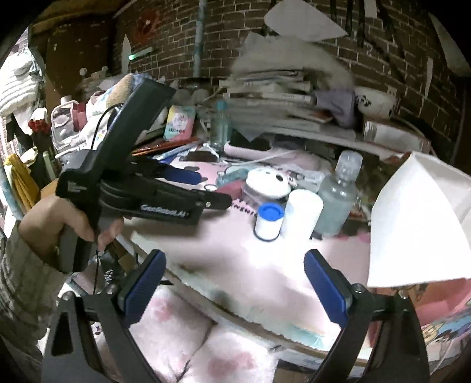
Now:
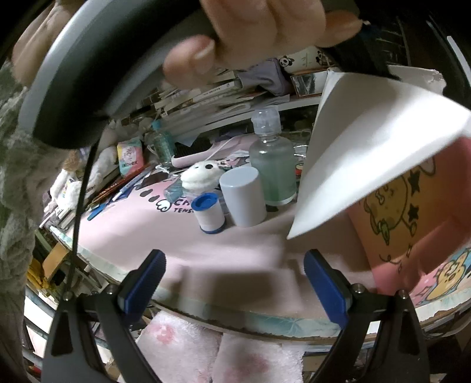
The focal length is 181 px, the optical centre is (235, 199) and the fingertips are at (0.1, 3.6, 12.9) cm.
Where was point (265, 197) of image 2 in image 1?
[317, 224]
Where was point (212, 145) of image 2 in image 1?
[270, 148]
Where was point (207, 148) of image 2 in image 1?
[264, 148]
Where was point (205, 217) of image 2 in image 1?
[267, 226]
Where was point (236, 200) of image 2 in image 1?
[297, 221]
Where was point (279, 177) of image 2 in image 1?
[338, 215]
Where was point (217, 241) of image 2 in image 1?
[264, 248]
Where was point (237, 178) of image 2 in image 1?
[305, 202]
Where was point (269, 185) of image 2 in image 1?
[326, 217]
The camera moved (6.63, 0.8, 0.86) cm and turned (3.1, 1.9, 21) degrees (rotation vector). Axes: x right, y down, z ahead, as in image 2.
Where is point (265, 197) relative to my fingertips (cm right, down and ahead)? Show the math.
Match in image 1: (317, 224)
Lens distortion: too large to triangulate
Depth by eye ≈ 19.4 cm
Right of the camera = (x - centre x) * depth / focal length = (265 - 235) * 19.4 / 181 = 3.2 cm
Down from the camera = (y - centre y) * depth / focal length = (197 - 199) * 19.4 / 181 = -0.2 cm
Offset = (right, down, depth) - fingertips = (3.2, -0.2, 19.4) - (0.1, 3.6, 12.9) = (3.1, -3.8, 6.5) cm
Between the fingers? no
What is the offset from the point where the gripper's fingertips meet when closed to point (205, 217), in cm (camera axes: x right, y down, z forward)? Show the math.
Match in image 1: (267, 226)
Lens distortion: small
With the camera's turn undone = (267, 226) rotated by (-3.1, -1.9, -21) degrees = (271, 223)
Parallax in x = 271 - 205 = 66 px
Pixels from centre = 271 - 235 = 36 px
Depth = (focal length * move right - pixels from centre * move ahead) / parallax = (181 * 6.63 - 36 * 0.86) / 66 = (1200.03 - 30.96) / 66 = 1169.07 / 66 = 17.7 cm
Right of the camera = (x - centre x) * depth / focal length = (205 - 235) * 17.7 / 181 = -2.9 cm
Down from the camera = (y - centre y) * depth / focal length = (217 - 199) * 17.7 / 181 = 1.8 cm
Offset = (right, down, depth) - fingertips = (-2.9, 1.8, 17.7) - (0.1, 3.6, 12.9) = (-3.0, -1.8, 4.8) cm
Between the fingers? no
